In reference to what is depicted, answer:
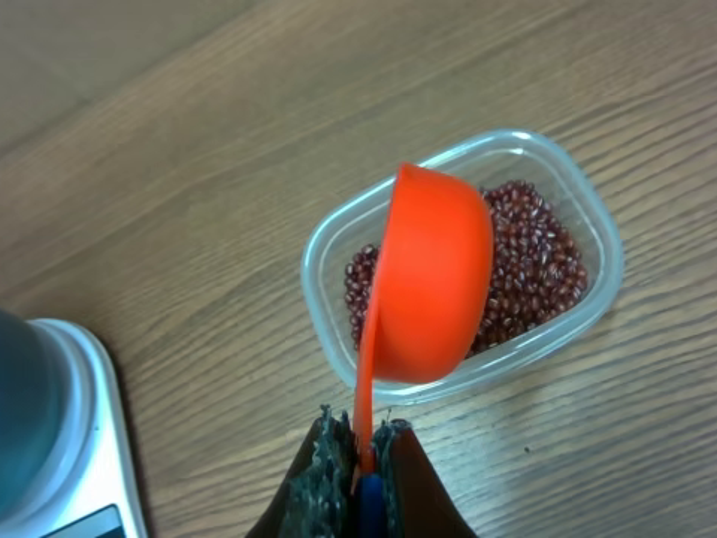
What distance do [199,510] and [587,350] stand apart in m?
0.273

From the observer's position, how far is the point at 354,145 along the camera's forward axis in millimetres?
374

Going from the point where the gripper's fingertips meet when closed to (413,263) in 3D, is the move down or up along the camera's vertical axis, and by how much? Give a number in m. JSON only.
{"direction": "up", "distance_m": 0.036}

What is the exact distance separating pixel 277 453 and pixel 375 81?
28.8cm

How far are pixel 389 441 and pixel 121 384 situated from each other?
35.6 cm

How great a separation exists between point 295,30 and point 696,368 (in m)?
0.399

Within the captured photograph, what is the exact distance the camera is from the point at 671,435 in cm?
25.8

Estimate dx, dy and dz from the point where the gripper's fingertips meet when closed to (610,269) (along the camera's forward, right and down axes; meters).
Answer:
(0.129, 0.115, -0.034)

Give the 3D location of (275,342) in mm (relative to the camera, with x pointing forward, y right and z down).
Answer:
(347, -58, 52)

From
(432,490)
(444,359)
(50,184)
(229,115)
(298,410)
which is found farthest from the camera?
(50,184)

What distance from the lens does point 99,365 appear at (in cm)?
36.0

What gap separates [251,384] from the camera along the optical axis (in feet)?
1.127

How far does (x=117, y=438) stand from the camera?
1.124ft

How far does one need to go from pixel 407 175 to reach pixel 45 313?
0.419 m

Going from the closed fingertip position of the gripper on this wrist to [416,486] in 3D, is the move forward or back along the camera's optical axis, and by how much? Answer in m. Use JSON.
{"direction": "back", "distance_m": 0.030}

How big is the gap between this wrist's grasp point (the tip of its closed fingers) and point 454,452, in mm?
217

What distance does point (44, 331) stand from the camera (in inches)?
14.06

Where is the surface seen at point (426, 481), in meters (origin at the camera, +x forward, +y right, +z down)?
(0.067, 0.010, 0.030)

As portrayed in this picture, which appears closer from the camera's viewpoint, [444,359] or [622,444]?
[444,359]

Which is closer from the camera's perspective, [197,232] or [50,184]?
[197,232]

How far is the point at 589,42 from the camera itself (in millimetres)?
339

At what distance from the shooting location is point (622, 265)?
0.222 meters

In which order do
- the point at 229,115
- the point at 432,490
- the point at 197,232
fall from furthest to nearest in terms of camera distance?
the point at 229,115, the point at 197,232, the point at 432,490

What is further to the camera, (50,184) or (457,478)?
(50,184)

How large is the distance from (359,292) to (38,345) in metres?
0.220

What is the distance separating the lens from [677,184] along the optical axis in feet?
0.962

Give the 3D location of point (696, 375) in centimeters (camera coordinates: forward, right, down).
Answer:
(26.2, 19.0, 6.0)
